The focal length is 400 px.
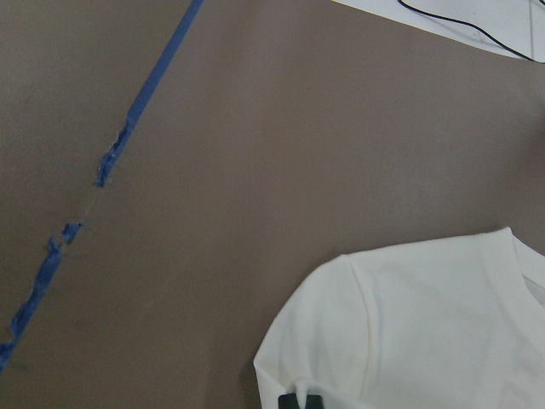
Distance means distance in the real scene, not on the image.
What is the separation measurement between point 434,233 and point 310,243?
0.310 ft

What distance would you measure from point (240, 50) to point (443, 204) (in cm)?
21.0

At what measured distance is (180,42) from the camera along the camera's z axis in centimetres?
33.6

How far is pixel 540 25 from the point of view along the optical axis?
0.594 metres

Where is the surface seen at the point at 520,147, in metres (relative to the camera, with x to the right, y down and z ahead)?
(0.212, -0.051, 0.338)

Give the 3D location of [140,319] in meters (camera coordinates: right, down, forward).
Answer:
(-0.079, 0.068, 0.236)

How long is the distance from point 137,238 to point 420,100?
0.852 ft

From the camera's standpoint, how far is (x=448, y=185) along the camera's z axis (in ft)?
1.020

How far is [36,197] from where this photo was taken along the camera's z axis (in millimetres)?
260

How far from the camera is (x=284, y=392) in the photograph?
20.0cm

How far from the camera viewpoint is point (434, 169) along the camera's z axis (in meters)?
0.315

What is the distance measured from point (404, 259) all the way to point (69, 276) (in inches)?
8.66

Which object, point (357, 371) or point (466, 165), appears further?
point (466, 165)

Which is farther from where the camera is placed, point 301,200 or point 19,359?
point 301,200

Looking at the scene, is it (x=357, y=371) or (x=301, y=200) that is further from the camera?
(x=301, y=200)

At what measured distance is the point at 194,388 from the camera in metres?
0.224

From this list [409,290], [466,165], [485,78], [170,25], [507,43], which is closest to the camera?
[409,290]

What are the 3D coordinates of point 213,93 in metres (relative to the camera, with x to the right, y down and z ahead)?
(-0.048, -0.091, 0.319)

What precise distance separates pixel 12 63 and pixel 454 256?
1.188 ft

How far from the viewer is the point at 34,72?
302 millimetres

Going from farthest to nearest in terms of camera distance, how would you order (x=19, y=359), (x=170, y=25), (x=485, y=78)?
(x=485, y=78)
(x=170, y=25)
(x=19, y=359)

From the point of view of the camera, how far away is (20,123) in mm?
282
